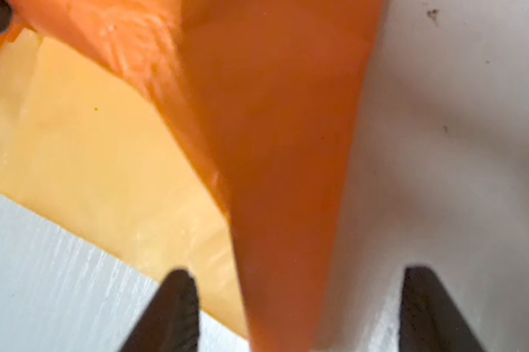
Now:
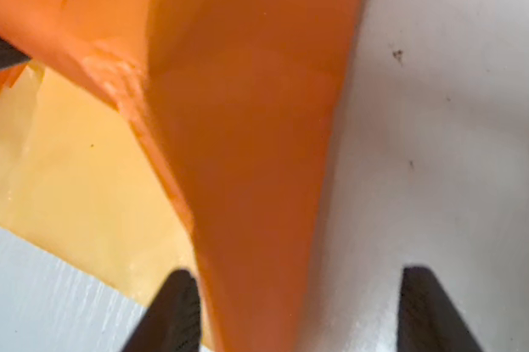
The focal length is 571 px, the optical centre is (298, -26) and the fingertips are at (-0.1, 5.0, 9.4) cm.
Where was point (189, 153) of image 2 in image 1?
[220, 112]
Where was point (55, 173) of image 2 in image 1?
[56, 136]
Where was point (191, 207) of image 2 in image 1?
[220, 165]
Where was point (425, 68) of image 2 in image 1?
[463, 29]
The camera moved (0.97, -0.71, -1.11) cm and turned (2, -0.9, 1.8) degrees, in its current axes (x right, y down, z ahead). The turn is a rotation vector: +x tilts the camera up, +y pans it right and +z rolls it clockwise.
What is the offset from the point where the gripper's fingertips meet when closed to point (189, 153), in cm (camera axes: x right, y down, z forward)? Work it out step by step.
Same point in image 1: (220, 112)
Lens distortion: small
With the camera's turn undone = (220, 112) rotated by (-2, 0.9, -1.8) degrees = (233, 135)
Shift in x = 233 - 189 = 44 px
Pixels from centre = 233 - 298 = -65 px
Depth = (focal length * move right - pixels from centre * move ahead) / shift = (571 * 0.97 - (-65) * (-1.11)) / 44 = (553.87 - 72.15) / 44 = 481.72 / 44 = 10.9 cm
Right of the camera ~ -2.1 cm
Down from the camera ~ 3.2 cm
Offset = (right, down, depth) - fingertips = (-2.1, 3.2, 10.9) - (-0.1, 5.0, 9.4) = (-2.0, -1.8, 1.5) cm
Would the fingertips close on that exact spot? no
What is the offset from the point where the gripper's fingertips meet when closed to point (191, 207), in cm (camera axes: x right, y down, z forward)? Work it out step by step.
Same point in image 1: (220, 165)
Lens distortion: small
With the camera's turn undone = (220, 165) rotated by (-2, 0.9, -1.8) degrees = (235, 189)
Shift in x = 235 - 191 = 44 px
Pixels from centre = 235 - 298 = -63 px
Depth = (focal length * move right - pixels from centre * move ahead) / shift = (571 * 0.97 - (-63) * (-1.11)) / 44 = (553.87 - 69.93) / 44 = 483.94 / 44 = 11.0 cm
Right of the camera ~ -2.1 cm
Down from the camera ~ 4.2 cm
Offset = (right, down, depth) - fingertips = (-2.1, 4.2, 11.0) - (-0.1, 5.0, 9.4) = (-2.0, -0.8, 1.6) cm
Would the fingertips close on that exact spot? no
